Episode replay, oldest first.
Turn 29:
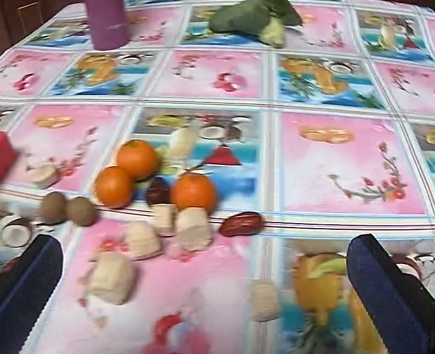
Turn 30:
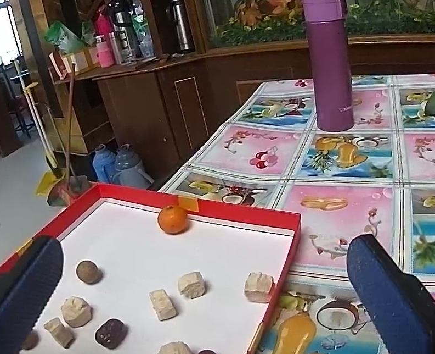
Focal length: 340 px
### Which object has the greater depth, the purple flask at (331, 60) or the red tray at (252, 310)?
the purple flask

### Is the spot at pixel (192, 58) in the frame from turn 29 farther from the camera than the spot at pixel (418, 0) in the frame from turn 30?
no

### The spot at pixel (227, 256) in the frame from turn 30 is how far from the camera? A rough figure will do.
around 13 inches

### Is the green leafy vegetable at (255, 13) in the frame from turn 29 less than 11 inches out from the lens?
no

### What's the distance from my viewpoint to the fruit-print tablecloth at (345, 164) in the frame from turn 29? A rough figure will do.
around 11 inches

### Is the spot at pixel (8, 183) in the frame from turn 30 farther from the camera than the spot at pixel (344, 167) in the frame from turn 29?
yes

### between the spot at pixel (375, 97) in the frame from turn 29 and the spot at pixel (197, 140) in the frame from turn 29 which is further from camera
the spot at pixel (375, 97) in the frame from turn 29

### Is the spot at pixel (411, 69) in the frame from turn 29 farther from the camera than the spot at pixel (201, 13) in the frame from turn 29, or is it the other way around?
the spot at pixel (201, 13) in the frame from turn 29

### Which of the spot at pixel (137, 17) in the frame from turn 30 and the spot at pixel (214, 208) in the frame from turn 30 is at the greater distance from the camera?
the spot at pixel (137, 17) in the frame from turn 30

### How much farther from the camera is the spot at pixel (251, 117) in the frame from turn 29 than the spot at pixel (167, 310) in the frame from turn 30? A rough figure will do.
3 inches

